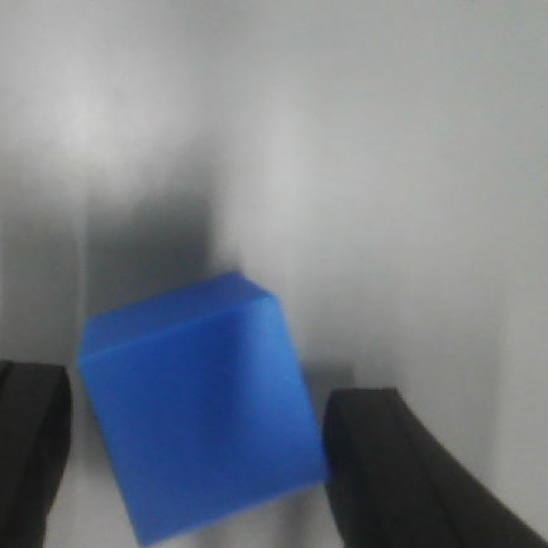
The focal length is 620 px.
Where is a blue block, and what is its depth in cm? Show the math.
Position in the image: (193, 373)
Edge pixels: (104, 436), (300, 371)
Apparent size = sqrt((300 - 104)^2 + (436 - 371)^2) = 206 px
True size: about 3.3 cm
Depth = focal length * true size / apparent size = 620 * 3.3 / 206 = 9.9 cm
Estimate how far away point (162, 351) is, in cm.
10.0
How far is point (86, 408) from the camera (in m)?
0.146
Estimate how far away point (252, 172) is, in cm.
14.2
